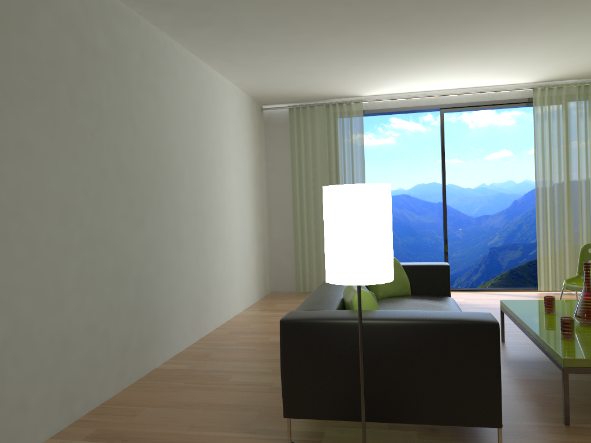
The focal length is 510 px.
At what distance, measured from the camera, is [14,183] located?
250cm

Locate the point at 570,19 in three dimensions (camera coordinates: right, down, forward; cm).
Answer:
(225, -166, 420)

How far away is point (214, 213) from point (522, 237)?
9.36 metres

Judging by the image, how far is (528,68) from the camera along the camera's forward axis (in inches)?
225

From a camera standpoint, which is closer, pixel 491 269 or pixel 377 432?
pixel 377 432

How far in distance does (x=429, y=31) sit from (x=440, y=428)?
10.6ft

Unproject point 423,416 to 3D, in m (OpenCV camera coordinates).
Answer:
(0.59, 0.90, 2.35)

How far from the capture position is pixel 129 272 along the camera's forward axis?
11.6 ft

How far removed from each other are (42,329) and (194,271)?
6.58 ft

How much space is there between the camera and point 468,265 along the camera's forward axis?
12.6m

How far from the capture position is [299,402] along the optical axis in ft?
8.06

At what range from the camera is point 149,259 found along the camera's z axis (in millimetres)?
3817

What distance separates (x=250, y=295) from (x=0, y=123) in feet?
13.8

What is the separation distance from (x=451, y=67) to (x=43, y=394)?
4868 mm

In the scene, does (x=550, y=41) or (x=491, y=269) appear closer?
(x=550, y=41)

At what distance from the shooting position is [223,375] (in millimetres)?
3617

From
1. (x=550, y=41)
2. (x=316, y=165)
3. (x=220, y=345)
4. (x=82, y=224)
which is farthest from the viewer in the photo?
(x=316, y=165)

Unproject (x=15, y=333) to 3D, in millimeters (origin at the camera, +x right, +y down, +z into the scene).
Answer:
(-1355, 540, 2475)

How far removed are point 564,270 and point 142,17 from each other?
562 cm

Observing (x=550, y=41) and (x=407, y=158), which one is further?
(x=407, y=158)

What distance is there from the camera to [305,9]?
379 cm

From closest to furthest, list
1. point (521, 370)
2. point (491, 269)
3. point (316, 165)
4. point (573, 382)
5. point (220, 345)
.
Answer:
point (573, 382) < point (521, 370) < point (220, 345) < point (316, 165) < point (491, 269)

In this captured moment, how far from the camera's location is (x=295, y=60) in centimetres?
508
